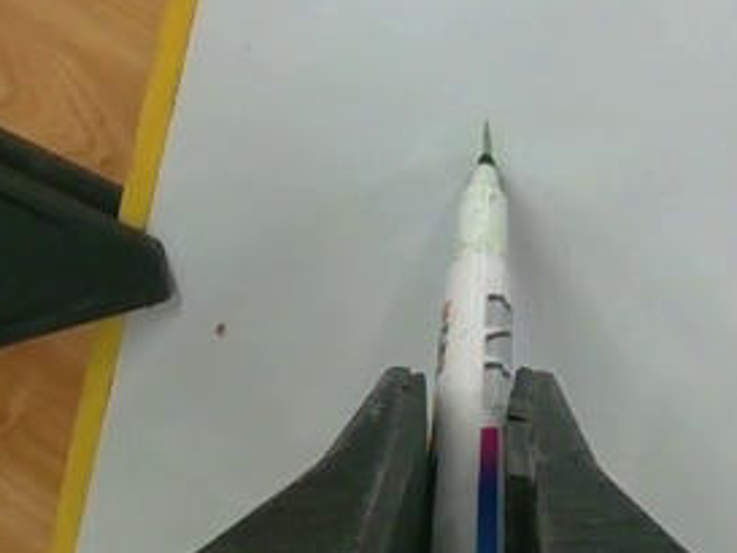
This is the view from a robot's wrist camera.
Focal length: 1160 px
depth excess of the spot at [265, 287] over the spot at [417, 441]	4 inches.
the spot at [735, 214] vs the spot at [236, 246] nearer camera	The spot at [735, 214].
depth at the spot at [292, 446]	9 inches.
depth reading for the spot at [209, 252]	9 inches.
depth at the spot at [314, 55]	8 inches.
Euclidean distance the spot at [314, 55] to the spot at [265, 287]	2 inches.
